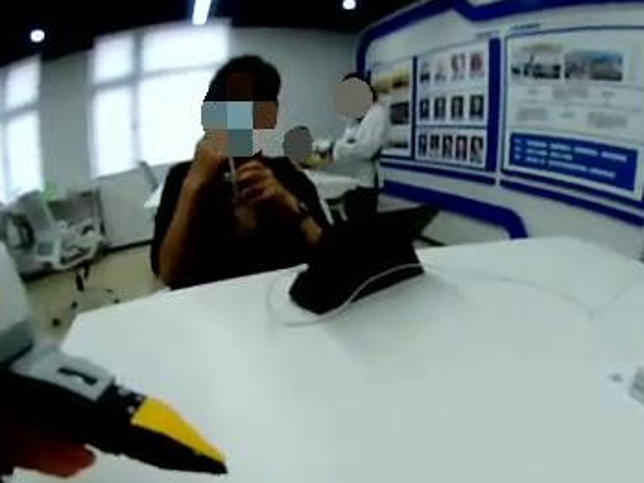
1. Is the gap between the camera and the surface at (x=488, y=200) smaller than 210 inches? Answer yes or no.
Yes.
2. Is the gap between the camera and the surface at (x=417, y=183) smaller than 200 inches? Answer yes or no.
Yes.
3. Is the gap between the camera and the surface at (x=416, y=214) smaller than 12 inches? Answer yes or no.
No.
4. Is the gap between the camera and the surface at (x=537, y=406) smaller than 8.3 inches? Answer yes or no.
No.
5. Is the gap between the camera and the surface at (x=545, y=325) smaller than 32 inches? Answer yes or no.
Yes.
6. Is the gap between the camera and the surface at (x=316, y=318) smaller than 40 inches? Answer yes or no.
Yes.
